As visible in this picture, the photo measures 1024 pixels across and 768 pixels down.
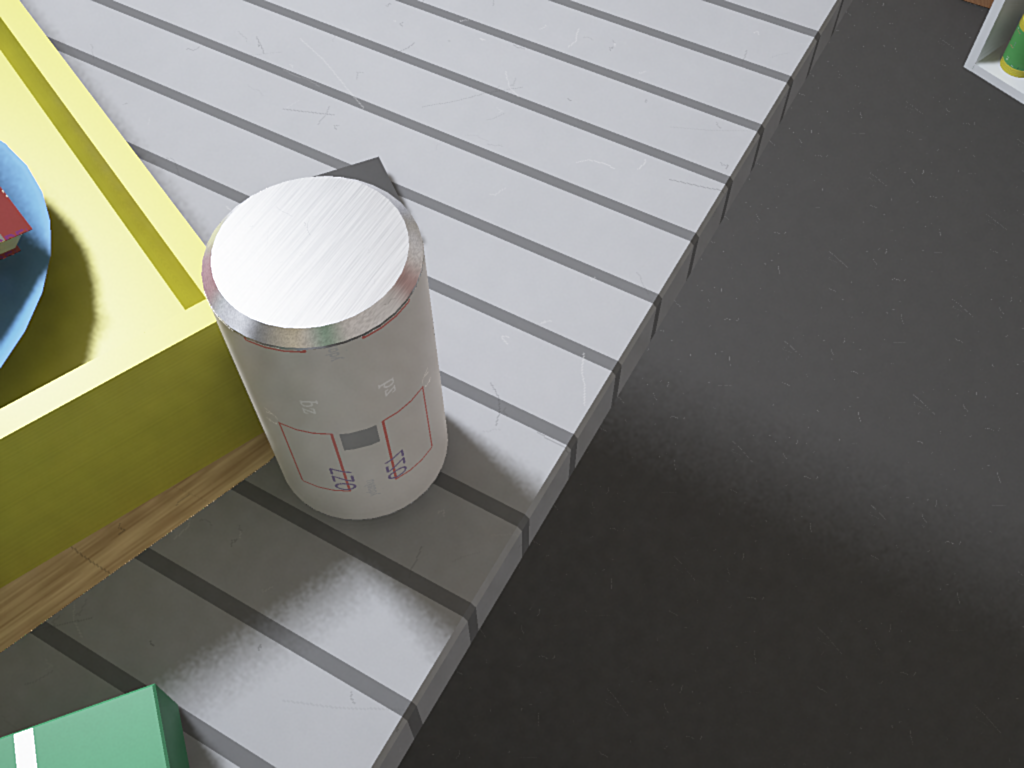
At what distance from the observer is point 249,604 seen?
0.362 meters

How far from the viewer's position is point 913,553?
1306mm

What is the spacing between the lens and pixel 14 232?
406 millimetres

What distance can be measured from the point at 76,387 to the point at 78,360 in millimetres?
102

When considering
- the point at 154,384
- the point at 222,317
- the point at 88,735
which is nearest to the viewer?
the point at 222,317

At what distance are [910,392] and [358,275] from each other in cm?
130.9

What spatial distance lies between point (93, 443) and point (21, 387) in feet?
0.298

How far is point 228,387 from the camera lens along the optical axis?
1.204ft

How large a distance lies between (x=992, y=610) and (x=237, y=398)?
3.849ft

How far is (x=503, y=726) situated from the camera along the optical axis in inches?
46.93

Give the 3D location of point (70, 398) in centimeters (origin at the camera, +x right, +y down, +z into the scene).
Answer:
(-14.2, 0.5, 32.2)

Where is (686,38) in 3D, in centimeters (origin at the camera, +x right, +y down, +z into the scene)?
(9.3, -18.3, 52.9)

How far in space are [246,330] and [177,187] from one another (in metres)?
0.224

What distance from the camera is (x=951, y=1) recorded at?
75.40 inches

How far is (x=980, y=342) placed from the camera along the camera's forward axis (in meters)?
1.486

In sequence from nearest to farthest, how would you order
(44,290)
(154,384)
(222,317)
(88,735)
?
(222,317), (88,735), (154,384), (44,290)

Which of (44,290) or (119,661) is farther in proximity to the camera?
(44,290)

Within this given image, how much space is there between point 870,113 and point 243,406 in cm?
162.7

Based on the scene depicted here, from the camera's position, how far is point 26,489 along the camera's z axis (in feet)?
1.108

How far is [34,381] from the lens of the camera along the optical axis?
0.411 meters

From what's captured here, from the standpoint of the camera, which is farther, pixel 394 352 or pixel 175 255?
pixel 175 255

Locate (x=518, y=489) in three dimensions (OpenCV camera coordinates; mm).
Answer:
(3, 41, 386)
